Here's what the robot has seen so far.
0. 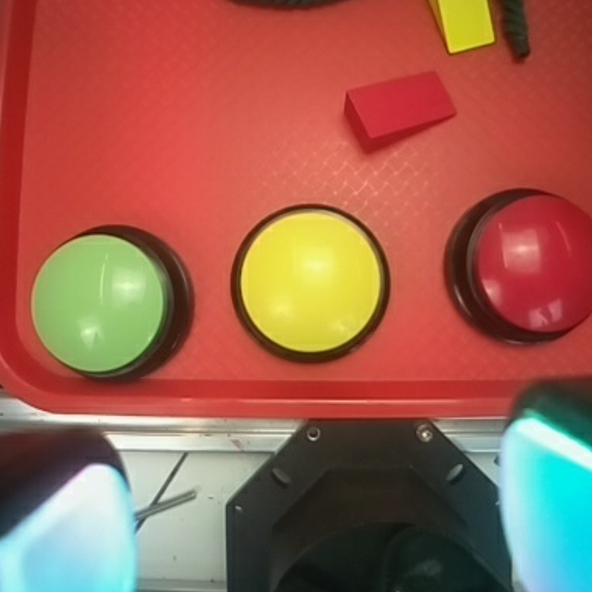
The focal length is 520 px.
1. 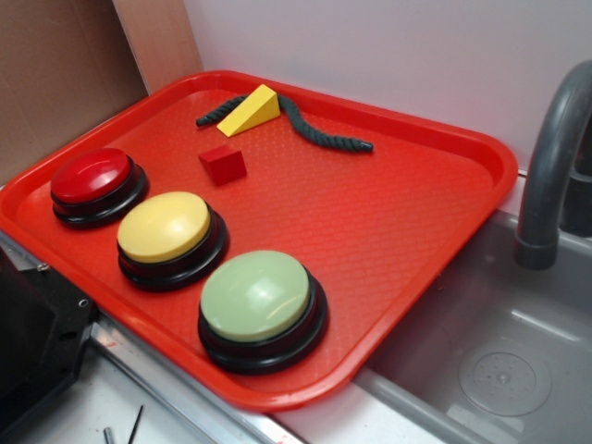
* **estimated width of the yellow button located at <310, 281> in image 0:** 7.9 centimeters
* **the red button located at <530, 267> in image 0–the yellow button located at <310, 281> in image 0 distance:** 11.0 centimeters
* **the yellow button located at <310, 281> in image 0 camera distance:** 25.6 centimeters
